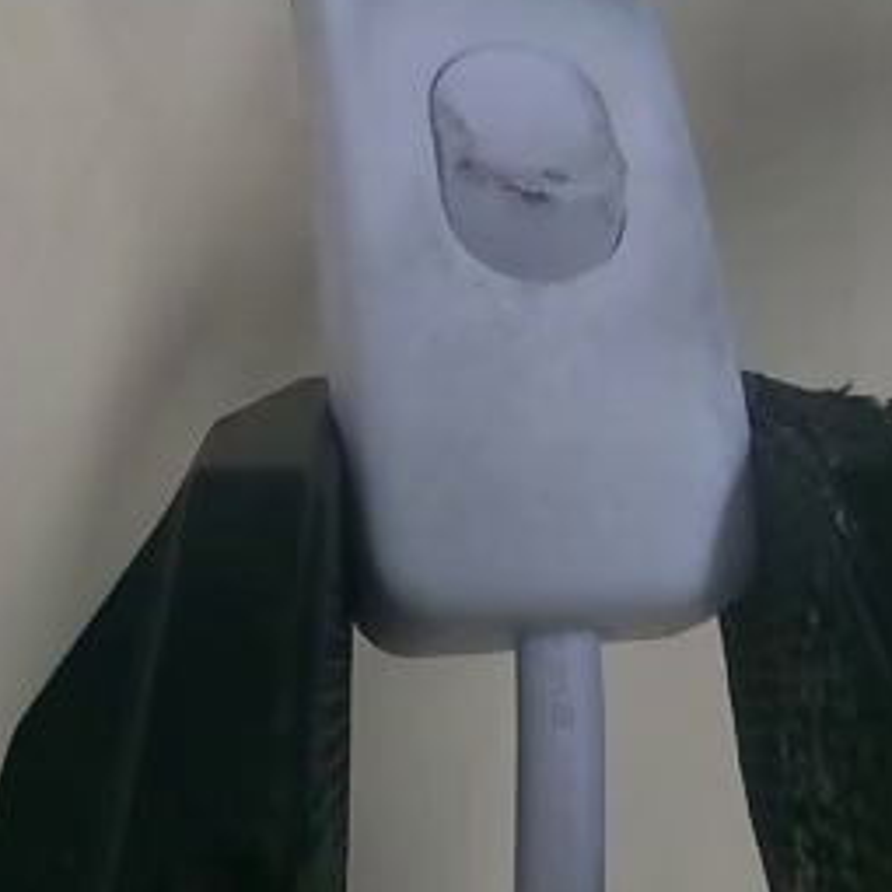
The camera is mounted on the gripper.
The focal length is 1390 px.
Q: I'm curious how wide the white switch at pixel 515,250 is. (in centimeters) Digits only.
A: 1.3
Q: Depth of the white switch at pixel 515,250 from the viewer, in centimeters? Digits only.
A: 8.7
